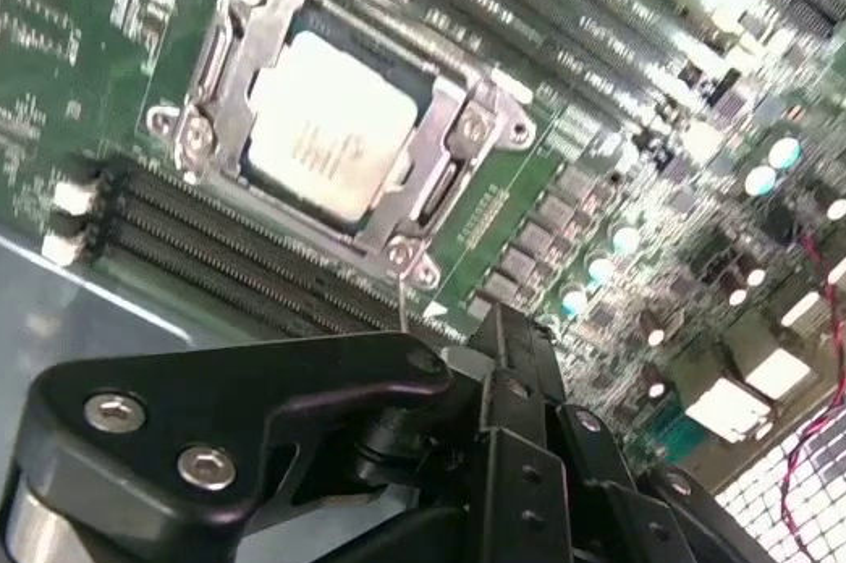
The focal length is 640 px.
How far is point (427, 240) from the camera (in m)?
0.210
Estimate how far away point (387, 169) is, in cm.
19.4
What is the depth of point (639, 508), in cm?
9.6
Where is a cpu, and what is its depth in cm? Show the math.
Pixel: (329, 123)
Opposite edges: (255, 86), (390, 165)
Apparent size = sqrt((390 - 255)^2 + (165 - 86)^2) = 156 px
Real size: about 4.4 cm
Distance from the camera = focal length * real size / apparent size = 640 * 4.4 / 156 = 18.1 cm
